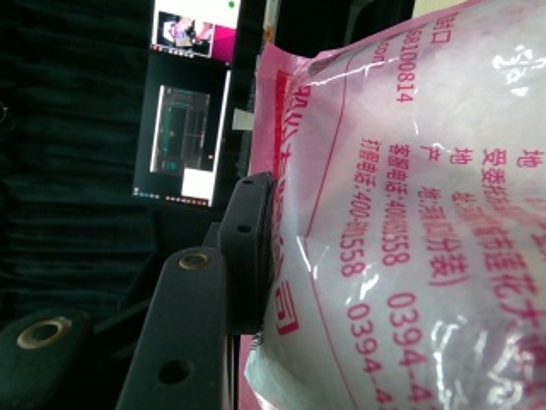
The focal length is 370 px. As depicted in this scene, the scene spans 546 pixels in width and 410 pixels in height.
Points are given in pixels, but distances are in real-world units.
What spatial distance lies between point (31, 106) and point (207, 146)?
36.84 inches

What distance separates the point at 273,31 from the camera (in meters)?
1.116

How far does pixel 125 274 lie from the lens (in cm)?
196.7

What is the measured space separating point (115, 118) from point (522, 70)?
6.490 feet

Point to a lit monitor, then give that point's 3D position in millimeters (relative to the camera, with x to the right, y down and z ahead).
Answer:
(185, 146), at (-367, -248, 1590)

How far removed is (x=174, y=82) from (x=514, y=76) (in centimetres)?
160.6

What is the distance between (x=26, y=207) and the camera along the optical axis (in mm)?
1913

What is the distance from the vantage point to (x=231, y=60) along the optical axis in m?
1.556

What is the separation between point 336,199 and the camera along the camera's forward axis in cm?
9.3

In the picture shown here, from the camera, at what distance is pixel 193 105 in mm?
1573

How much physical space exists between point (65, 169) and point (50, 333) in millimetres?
2081

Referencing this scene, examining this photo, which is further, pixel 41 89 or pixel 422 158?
pixel 41 89

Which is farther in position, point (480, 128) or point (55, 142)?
point (55, 142)

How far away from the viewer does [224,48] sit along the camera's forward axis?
1548mm

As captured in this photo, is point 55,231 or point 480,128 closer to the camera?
point 480,128

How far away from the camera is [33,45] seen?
5.883 feet

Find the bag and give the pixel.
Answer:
(464, 212)

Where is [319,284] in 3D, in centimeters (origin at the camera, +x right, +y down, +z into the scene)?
(1.0, 1.7, 7.8)

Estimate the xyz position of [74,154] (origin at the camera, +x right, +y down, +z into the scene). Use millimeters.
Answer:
(-970, -247, 1878)
